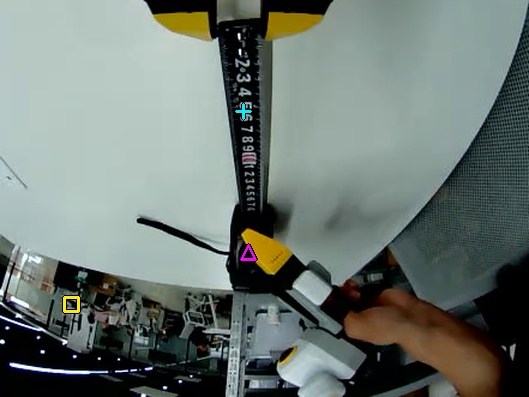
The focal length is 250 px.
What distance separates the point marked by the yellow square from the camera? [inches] 149.1
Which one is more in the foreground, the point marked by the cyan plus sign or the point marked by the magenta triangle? point marked by the cyan plus sign
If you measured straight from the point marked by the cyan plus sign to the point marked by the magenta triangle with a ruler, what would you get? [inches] 5.4
